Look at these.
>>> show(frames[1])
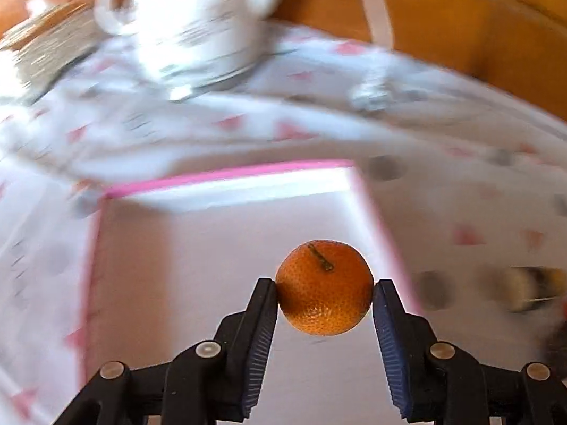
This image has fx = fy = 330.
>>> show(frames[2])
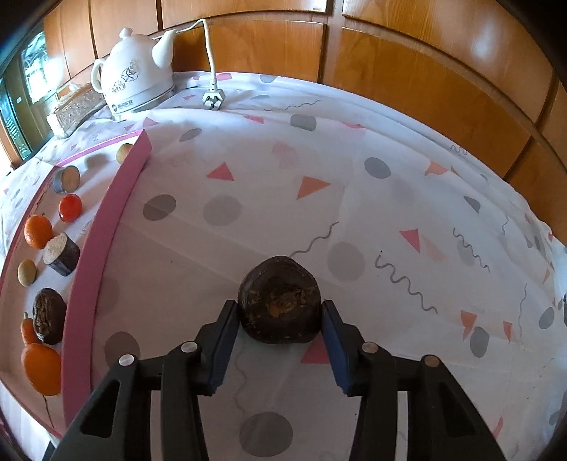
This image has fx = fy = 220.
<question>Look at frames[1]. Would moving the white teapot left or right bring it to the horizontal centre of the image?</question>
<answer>Right</answer>
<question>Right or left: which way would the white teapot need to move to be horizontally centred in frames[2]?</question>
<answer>Right</answer>
